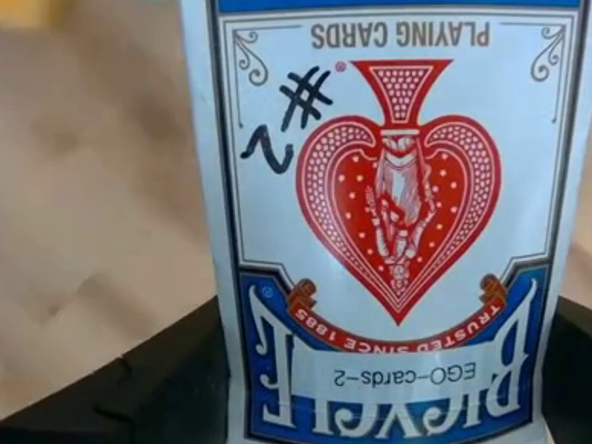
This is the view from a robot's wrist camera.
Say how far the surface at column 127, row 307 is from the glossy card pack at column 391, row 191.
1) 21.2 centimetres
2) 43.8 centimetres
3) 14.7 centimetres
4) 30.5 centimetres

1)

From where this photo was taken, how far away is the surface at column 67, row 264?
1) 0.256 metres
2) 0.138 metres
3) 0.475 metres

1)

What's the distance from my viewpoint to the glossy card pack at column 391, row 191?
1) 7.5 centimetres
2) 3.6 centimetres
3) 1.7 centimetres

1)

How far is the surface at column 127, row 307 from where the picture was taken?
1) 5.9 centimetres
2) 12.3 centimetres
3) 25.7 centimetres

3)

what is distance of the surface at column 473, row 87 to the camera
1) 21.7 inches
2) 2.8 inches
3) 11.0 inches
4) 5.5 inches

2)

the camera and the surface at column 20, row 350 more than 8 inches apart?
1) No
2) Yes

2)

